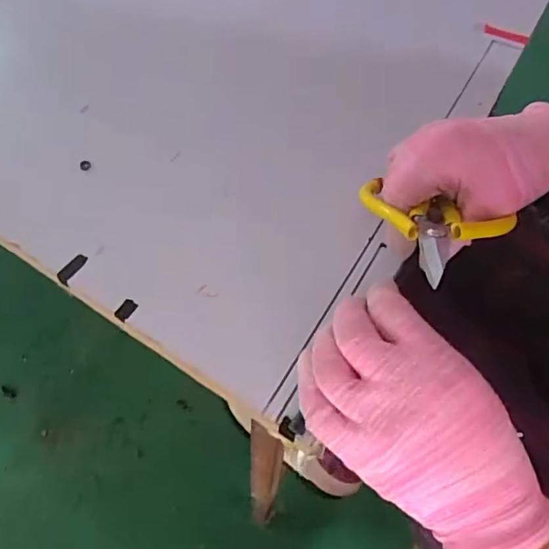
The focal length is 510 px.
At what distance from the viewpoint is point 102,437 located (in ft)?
3.256

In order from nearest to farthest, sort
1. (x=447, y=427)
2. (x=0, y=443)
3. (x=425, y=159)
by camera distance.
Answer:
(x=447, y=427), (x=425, y=159), (x=0, y=443)

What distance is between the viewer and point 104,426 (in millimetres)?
994

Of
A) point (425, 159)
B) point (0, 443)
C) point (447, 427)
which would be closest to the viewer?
point (447, 427)

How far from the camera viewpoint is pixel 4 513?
35.72 inches

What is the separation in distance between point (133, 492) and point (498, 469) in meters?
0.859

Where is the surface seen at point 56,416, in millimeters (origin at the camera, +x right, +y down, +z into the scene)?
(-402, 249, 975)

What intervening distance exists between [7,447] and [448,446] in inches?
36.07

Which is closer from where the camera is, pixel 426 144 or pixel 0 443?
pixel 426 144

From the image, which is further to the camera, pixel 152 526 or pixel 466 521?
pixel 152 526

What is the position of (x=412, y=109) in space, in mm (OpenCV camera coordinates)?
(123, -150, 436)

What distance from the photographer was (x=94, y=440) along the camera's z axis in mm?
987

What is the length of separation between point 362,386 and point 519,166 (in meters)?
0.164

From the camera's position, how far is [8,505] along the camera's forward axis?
2.998 feet

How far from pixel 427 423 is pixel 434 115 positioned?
0.291 meters

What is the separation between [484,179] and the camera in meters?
0.303

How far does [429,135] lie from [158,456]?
0.880 m

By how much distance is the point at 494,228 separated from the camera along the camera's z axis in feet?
0.994

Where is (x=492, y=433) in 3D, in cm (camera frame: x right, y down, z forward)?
(10.3, 7.2, 26.1)

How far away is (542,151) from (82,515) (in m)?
0.947

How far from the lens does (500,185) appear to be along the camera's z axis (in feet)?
1.003

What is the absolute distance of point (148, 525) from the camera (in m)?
0.980

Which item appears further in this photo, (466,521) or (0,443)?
(0,443)
